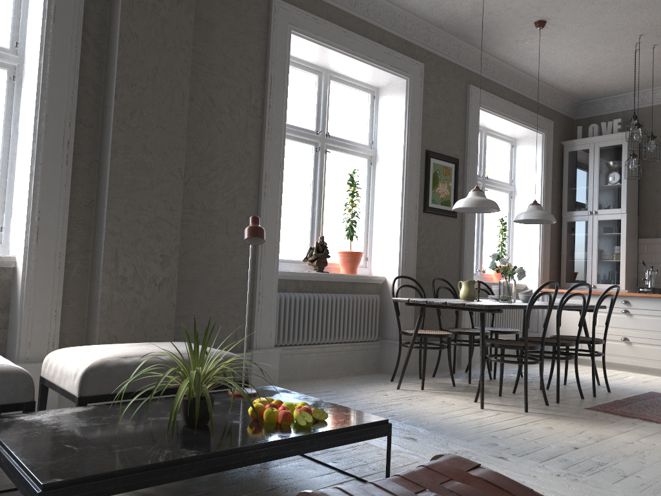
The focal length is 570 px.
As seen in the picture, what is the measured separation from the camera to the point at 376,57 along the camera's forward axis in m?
5.10

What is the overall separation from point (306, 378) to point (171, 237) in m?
1.84

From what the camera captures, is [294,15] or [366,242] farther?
[366,242]

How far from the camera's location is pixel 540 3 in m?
4.92

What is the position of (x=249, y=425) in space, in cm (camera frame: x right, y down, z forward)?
(-40, 67, 215)

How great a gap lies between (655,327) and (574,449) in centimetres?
351

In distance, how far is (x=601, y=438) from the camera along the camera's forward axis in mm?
3329

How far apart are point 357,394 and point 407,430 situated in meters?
1.03

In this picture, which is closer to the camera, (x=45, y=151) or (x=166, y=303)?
(x=45, y=151)

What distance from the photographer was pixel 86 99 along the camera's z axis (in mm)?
3453

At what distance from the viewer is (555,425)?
3585mm

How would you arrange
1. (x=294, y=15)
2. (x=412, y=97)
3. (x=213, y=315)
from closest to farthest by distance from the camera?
(x=213, y=315)
(x=294, y=15)
(x=412, y=97)

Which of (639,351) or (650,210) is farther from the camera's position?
(650,210)

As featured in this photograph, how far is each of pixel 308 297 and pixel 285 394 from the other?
2.05 meters

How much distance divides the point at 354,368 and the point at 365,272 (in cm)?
93

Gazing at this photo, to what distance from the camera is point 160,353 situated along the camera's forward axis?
2708mm

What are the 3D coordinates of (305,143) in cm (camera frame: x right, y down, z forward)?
(-44, -93, 509)

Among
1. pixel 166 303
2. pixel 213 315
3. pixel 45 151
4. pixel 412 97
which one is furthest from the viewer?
pixel 412 97

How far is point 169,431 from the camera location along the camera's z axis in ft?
6.60

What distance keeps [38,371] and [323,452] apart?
170 centimetres

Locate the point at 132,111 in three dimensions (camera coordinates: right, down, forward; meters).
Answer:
(-1.34, -0.82, 3.44)

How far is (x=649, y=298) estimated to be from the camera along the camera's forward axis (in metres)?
6.04

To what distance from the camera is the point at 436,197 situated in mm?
5679
